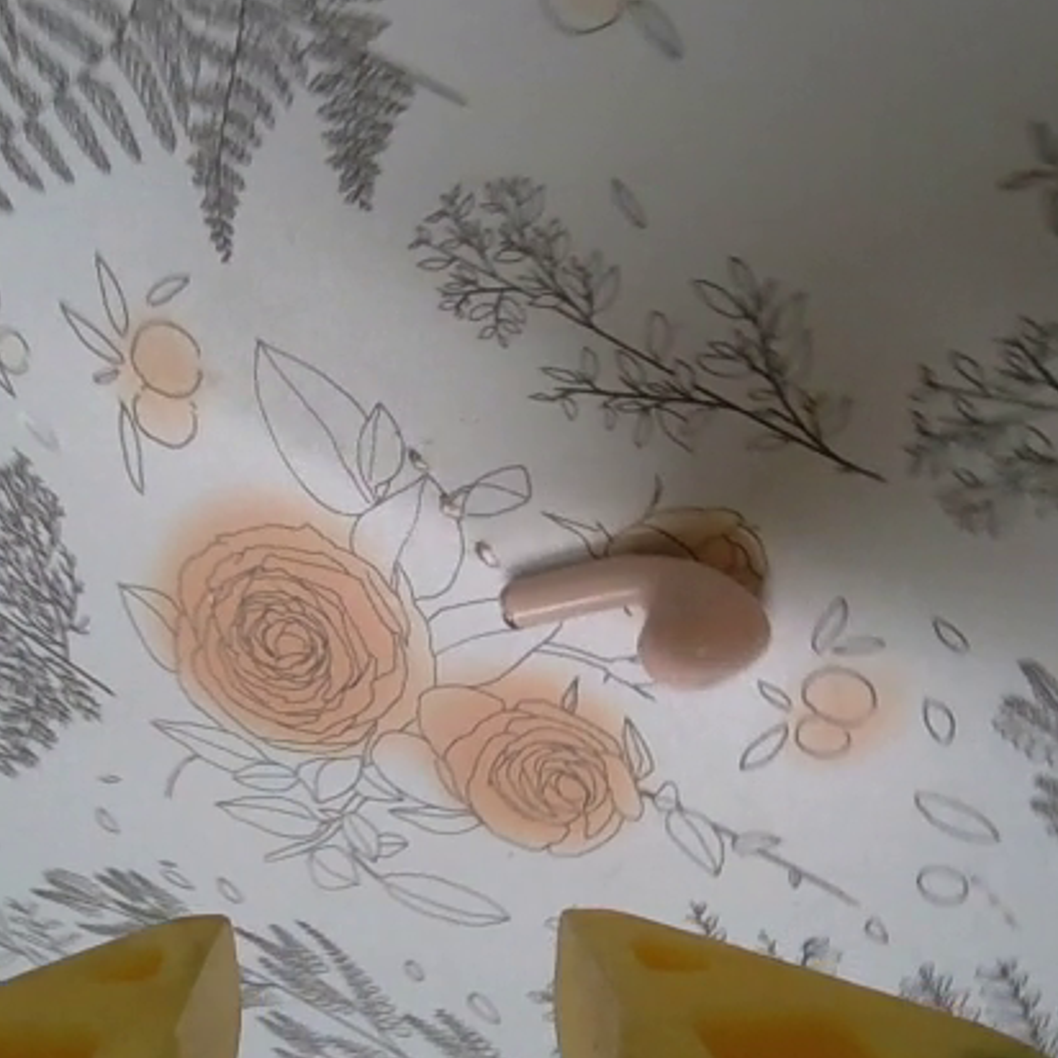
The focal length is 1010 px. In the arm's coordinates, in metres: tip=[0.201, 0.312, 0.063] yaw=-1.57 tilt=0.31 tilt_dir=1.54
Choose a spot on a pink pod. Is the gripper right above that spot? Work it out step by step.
Pink pod: at (704, 633)
Spot straight below the gripper: (509, 677)
Offset right in the image: about 0.025 m
Offset up in the image: about 0.013 m
Image right, in the arm's axes = (cos(yaw), sin(yaw)) = (cos(-1.57), sin(-1.57)) = (0.001, -1.000)
Image up, in the arm's axes = (-sin(yaw), cos(yaw)) = (1.000, 0.001)
Move = offset right * image right + offset up * image up = 0.025 * (0.001, -1.000) + 0.013 * (1.000, 0.001) = (0.013, -0.025) m
New position = tip + move = (0.201, 0.312) + (0.013, -0.025) = (0.214, 0.287) m
Distance to move = sqrt(0.013^2 + (-0.025)^2) = 0.028 m
Lined up (within 0.02 m)? 0.028 >= 0.02, so no
